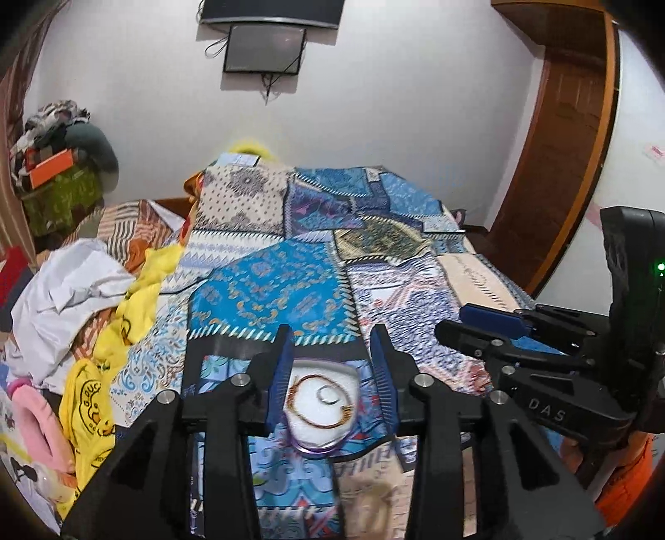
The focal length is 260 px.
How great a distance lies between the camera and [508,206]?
6.021ft

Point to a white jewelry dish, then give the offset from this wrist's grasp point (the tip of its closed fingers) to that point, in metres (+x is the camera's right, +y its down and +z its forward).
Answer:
(320,420), offset (-0.011, 0.105, 0.074)

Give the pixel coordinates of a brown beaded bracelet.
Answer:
(299, 409)

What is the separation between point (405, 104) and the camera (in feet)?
4.34

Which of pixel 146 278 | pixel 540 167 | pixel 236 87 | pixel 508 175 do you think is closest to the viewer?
pixel 146 278

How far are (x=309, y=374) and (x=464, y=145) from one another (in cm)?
196.0

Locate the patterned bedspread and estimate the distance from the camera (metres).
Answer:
(270, 283), 0.364 metres

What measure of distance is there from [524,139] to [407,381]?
245.9 cm

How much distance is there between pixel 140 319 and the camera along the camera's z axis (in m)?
0.33

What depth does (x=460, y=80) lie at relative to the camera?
4.051 feet

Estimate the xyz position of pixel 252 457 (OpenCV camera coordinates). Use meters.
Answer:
(-0.074, 0.174, 0.178)

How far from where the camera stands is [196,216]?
1.815ft

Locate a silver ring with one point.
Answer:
(328, 395)

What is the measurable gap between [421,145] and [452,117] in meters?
0.34

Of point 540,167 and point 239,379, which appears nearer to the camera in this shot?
point 239,379

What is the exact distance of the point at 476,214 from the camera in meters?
2.07

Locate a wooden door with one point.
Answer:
(557,137)

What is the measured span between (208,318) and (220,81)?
1.36 m

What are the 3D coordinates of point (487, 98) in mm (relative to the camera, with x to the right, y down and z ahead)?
(1159, -1270, 1339)

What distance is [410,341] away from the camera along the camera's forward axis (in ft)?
0.91

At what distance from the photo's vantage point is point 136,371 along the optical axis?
8.88 inches

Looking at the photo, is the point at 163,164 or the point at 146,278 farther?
the point at 163,164
